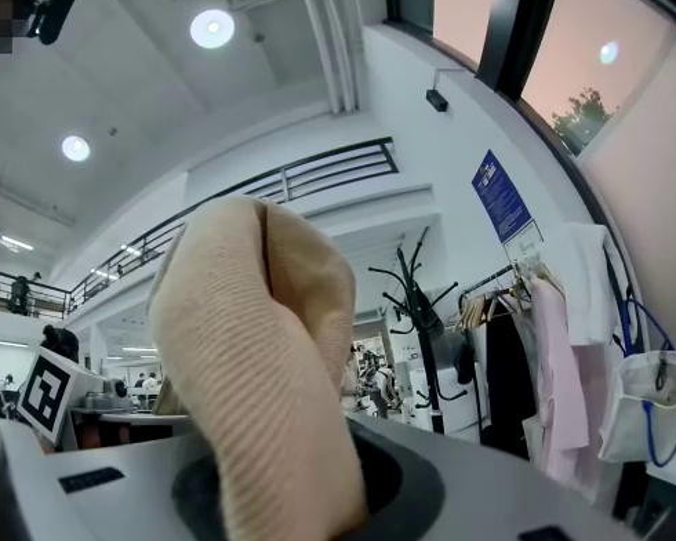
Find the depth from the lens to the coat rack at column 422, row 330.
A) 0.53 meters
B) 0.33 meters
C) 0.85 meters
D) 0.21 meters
C
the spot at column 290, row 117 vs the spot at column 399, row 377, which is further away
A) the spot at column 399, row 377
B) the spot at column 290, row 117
B
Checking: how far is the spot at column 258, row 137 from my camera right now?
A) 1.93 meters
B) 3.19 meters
B
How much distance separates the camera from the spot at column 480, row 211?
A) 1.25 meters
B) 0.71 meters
A
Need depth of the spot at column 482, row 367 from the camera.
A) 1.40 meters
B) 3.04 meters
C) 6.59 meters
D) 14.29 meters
A
